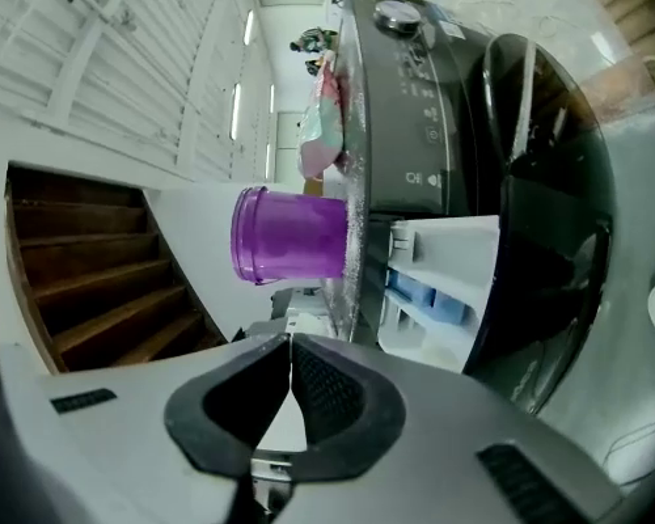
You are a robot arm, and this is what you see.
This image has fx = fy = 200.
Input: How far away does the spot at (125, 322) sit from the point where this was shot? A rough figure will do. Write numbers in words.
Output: seven hundred seventy-four millimetres
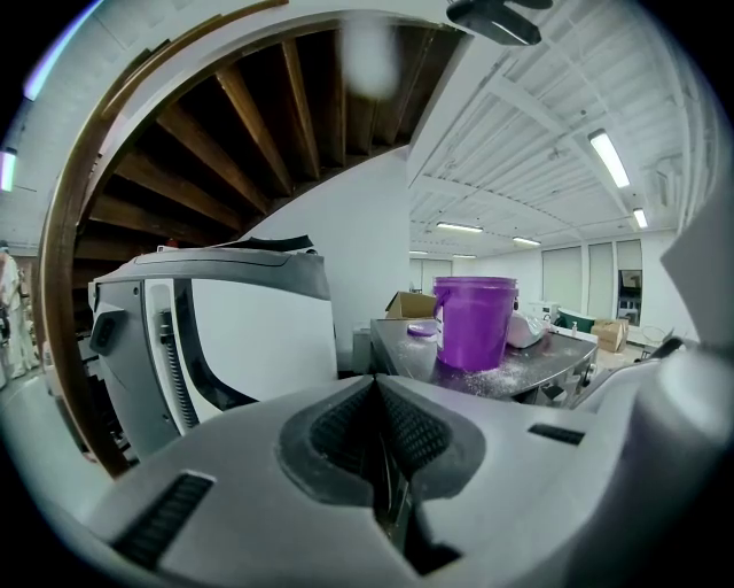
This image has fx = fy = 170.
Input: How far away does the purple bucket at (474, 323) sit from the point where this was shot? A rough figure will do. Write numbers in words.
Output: two hundred sixty-three millimetres
